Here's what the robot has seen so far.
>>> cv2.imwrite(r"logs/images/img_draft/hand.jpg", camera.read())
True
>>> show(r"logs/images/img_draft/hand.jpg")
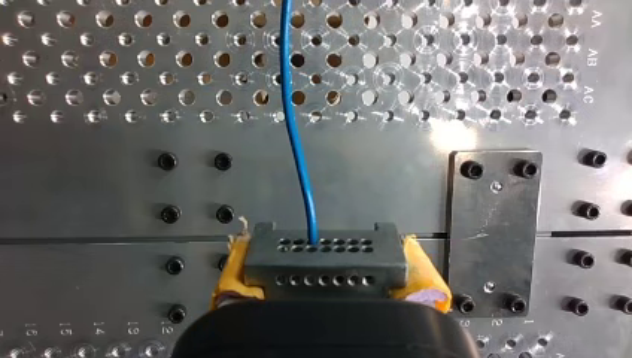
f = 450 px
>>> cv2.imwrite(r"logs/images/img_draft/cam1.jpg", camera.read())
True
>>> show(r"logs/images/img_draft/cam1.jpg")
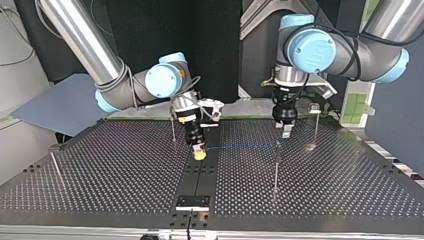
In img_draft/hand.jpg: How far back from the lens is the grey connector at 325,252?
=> 4.5 inches
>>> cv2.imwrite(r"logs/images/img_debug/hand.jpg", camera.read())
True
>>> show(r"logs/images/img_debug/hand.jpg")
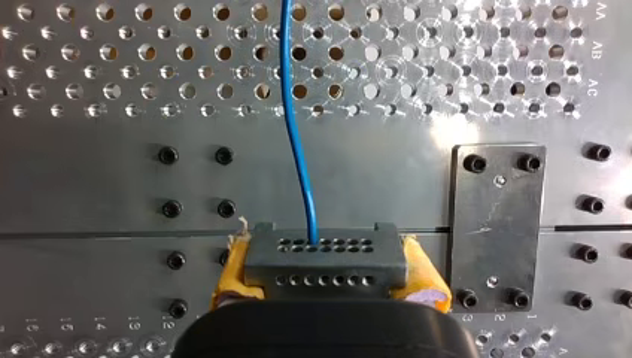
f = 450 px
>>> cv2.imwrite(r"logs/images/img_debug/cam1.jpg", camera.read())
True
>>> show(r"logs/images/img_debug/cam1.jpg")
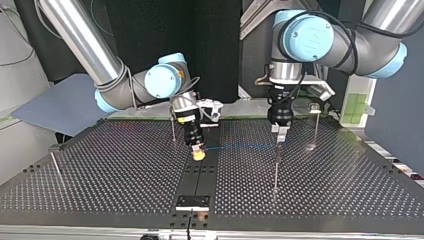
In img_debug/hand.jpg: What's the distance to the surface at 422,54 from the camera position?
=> 9.6 inches
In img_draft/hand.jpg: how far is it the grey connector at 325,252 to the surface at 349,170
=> 5.7 inches
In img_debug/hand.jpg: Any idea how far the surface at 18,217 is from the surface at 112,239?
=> 2.1 inches
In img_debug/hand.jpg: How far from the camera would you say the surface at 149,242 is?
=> 10.2 inches
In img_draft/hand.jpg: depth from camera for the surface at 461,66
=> 9.7 inches
